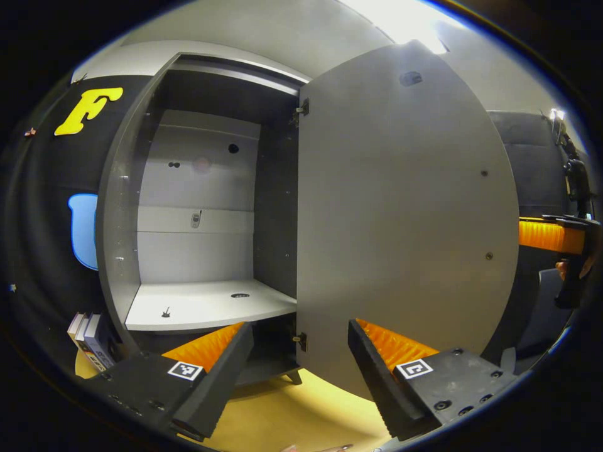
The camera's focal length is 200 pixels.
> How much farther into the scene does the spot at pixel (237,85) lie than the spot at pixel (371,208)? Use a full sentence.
The spot at pixel (237,85) sits deeper in the scene than the spot at pixel (371,208), by 10.3 centimetres.
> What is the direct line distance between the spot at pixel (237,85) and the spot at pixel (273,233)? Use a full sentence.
The direct distance between the spot at pixel (237,85) and the spot at pixel (273,233) works out to 45.3 centimetres.
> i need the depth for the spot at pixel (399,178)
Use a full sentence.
Along the camera's viewing axis, the spot at pixel (399,178) is 23.0 centimetres out.
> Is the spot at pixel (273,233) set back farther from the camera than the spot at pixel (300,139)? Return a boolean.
True
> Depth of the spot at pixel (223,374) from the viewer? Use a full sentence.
The spot at pixel (223,374) has a depth from the camera of 7.4 centimetres.
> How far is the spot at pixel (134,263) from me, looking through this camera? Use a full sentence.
As far as I can tell, the spot at pixel (134,263) is 36.6 centimetres from the camera.
